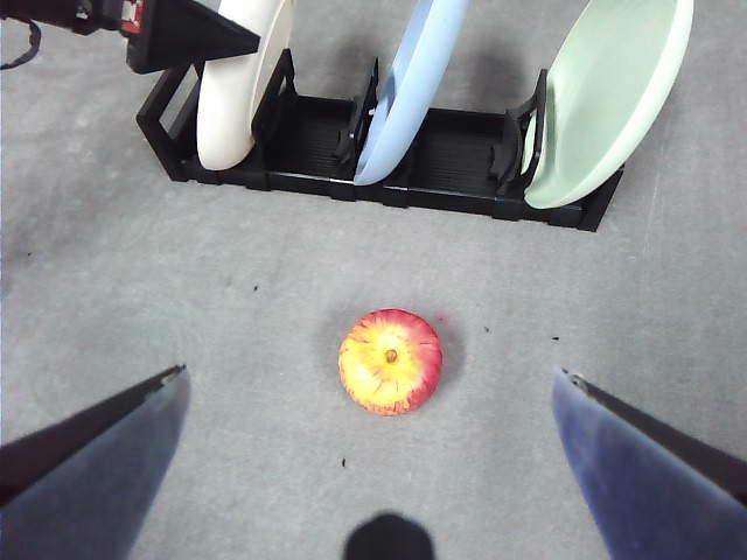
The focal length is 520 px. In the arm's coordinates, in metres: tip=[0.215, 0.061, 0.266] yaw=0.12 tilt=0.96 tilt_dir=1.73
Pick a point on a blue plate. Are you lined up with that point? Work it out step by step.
Blue plate: pixel (404, 95)
Where the gripper would land if lowered vertically: (395, 534)
Offset right in the picture ≈ 0.010 m
Offset up in the picture ≈ 0.238 m
Picture right, in the arm's axes = (cos(yaw), sin(yaw)) = (cos(0.12), sin(0.12)) = (0.993, 0.120)
Picture up, in the arm's axes = (-sin(yaw), cos(yaw)) = (-0.120, 0.993)
Move = offset right × picture right + offset up × picture up = 0.010 × (0.993, 0.120) + 0.238 × (-0.120, 0.993) = (-0.019, 0.238) m
Target = tip + move = (0.215, 0.061) + (-0.019, 0.238) = (0.196, 0.299) m
Length of the move = √((-0.019)² + 0.238²) = 0.239 m
Lined up (within 0.02 m)? 0.239 ≥ 0.02, so no
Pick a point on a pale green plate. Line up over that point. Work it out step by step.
Pale green plate: pixel (600, 99)
Where the gripper would land if lowered vertically: (395, 534)
Offset right in the picture ≈ 0.171 m
Offset up in the picture ≈ 0.312 m
Picture right, in the arm's axes = (cos(yaw), sin(yaw)) = (cos(0.12), sin(0.12)) = (0.993, 0.120)
Picture up, in the arm's axes = (-sin(yaw), cos(yaw)) = (-0.120, 0.993)
Move = offset right × picture right + offset up × picture up = 0.171 × (0.993, 0.120) + 0.312 × (-0.120, 0.993) = (0.132, 0.330) m
Target = tip + move = (0.215, 0.061) + (0.132, 0.330) = (0.347, 0.391) m
Length of the move = √(0.132² + 0.330²) = 0.355 m
Already lined up (within 0.02 m)? 0.355 ≥ 0.02, so no
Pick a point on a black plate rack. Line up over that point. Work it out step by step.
Black plate rack: pixel (455, 161)
Where the gripper would land if lowered vertically: (395, 534)
Offset right in the picture ≈ 0.060 m
Offset up in the picture ≈ 0.320 m
Picture right, in the arm's axes = (cos(yaw), sin(yaw)) = (cos(0.12), sin(0.12)) = (0.993, 0.120)
Picture up, in the arm's axes = (-sin(yaw), cos(yaw)) = (-0.120, 0.993)
Move = offset right × picture right + offset up × picture up = 0.060 × (0.993, 0.120) + 0.320 × (-0.120, 0.993) = (0.021, 0.325) m
Target = tip + move = (0.215, 0.061) + (0.021, 0.325) = (0.236, 0.386) m
Length of the move = √(0.021² + 0.325²) = 0.326 m
Already lined up (within 0.02 m)? 0.326 ≥ 0.02, so no
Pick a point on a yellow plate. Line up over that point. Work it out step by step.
Yellow plate: pixel (237, 92)
Where the gripper would land if lowered vertically: (395, 534)
Offset right in the picture ≈ -0.111 m
Offset up in the picture ≈ 0.272 m
Picture right, in the arm's axes = (cos(yaw), sin(yaw)) = (cos(0.12), sin(0.12)) = (0.993, 0.120)
Picture up, in the arm's axes = (-sin(yaw), cos(yaw)) = (-0.120, 0.993)
Move = offset right × picture right + offset up × picture up = -0.111 × (0.993, 0.120) + 0.272 × (-0.120, 0.993) = (-0.143, 0.257) m
Target = tip + move = (0.215, 0.061) + (-0.143, 0.257) = (0.072, 0.318) m
Length of the move = √((-0.143)² + 0.257²) = 0.294 m
Already lined up (within 0.02 m)? 0.294 ≥ 0.02, so no
